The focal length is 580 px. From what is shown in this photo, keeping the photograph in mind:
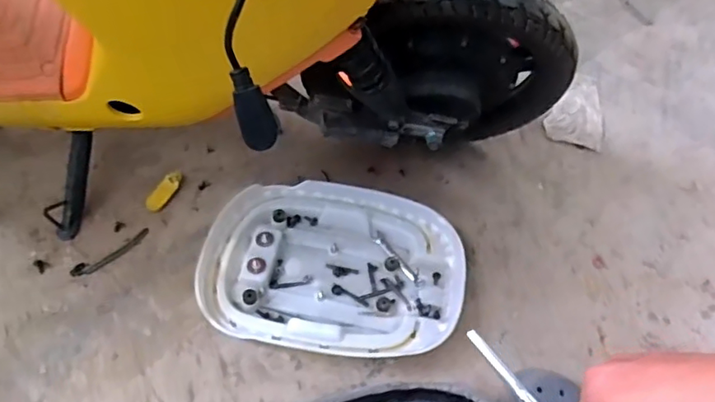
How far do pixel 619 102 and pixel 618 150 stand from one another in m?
0.132

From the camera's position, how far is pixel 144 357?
0.748m

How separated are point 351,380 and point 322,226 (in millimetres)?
237

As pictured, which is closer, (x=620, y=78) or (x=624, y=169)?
(x=624, y=169)

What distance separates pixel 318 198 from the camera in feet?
2.903

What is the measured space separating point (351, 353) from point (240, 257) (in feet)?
0.721

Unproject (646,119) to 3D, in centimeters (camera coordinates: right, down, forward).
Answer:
(52.4, -14.7, 105.0)

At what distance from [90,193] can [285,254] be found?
0.326 m

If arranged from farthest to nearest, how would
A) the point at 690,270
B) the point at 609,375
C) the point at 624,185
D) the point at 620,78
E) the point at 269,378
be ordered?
the point at 620,78
the point at 624,185
the point at 690,270
the point at 269,378
the point at 609,375

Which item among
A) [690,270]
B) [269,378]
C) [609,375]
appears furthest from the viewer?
[690,270]

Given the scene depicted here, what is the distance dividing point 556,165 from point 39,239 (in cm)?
82.6

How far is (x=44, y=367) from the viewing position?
0.733 meters

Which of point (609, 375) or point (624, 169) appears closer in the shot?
point (609, 375)

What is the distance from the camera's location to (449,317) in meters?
0.769

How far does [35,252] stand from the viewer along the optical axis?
2.740 feet

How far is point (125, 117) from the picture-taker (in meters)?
0.729

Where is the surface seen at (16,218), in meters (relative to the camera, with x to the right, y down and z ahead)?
(-0.514, 0.027, 0.873)

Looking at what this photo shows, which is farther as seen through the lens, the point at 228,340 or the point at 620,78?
the point at 620,78

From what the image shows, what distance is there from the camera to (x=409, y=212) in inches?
33.93

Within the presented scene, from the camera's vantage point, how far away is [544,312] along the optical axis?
0.814 metres

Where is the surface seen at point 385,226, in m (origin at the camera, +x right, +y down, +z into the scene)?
(0.041, 0.038, 0.865)

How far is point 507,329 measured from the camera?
80.0 centimetres

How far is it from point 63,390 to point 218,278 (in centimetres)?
23.1
